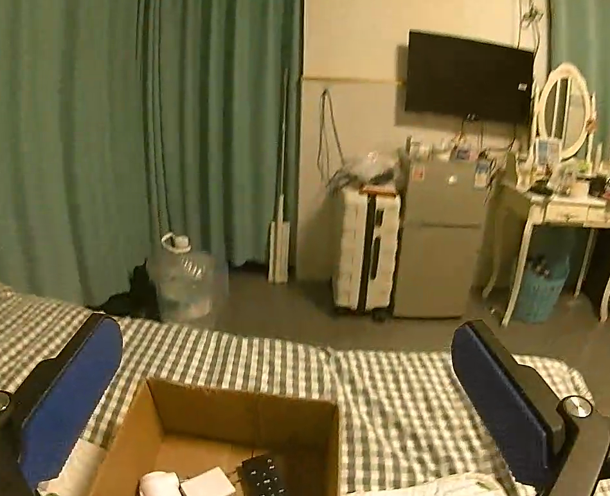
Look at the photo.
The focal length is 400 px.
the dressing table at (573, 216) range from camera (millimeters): 1585
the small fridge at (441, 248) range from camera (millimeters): 1798
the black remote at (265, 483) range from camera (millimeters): 386
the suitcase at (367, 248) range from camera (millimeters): 1790
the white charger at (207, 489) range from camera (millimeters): 366
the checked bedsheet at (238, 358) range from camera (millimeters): 580
